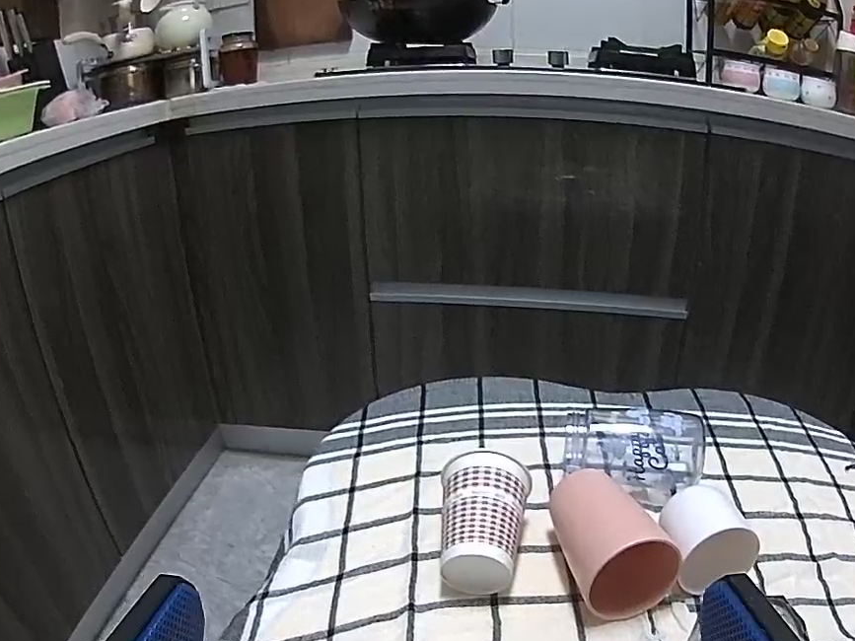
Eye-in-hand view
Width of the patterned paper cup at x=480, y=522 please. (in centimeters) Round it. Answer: 6 cm.
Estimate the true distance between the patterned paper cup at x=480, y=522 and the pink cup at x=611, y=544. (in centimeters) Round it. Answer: 9 cm.
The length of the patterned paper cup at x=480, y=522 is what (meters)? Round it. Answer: 0.11 m.
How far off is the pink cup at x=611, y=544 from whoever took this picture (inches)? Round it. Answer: 15 in.
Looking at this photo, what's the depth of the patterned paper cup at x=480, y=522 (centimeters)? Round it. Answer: 42 cm.
